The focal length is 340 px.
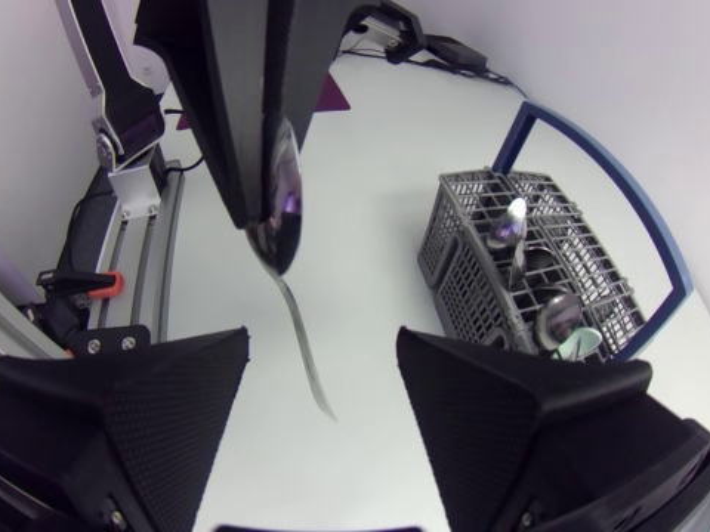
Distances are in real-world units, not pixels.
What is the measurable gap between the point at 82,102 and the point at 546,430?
7.740 ft

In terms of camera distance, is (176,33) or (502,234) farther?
(502,234)

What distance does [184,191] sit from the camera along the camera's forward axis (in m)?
0.438

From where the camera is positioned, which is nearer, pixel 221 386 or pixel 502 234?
pixel 221 386

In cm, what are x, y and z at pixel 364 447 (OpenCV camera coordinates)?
(1.1, 15.6, 25.9)

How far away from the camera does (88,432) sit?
36 millimetres

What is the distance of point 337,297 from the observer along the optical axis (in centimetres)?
35.1

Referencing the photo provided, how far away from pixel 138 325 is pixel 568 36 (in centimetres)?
103.9

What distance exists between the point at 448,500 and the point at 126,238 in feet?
1.291

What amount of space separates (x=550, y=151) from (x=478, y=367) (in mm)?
734

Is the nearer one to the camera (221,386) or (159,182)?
(221,386)

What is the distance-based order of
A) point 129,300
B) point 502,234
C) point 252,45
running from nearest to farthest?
point 252,45 < point 502,234 < point 129,300

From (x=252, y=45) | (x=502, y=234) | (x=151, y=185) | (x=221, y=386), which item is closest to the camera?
(x=252, y=45)

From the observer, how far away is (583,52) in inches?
22.02

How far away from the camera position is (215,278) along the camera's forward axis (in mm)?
351

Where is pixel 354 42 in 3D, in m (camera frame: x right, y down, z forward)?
(0.013, -0.776, 0.983)

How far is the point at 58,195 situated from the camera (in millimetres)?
1258

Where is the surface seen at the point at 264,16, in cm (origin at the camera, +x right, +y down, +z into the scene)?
(-2.2, -6.2, 6.5)

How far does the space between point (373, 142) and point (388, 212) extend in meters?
0.176

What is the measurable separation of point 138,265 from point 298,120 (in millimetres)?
314

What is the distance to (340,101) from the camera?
645 millimetres

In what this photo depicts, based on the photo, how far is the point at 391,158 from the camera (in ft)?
1.706

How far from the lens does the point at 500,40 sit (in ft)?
2.724
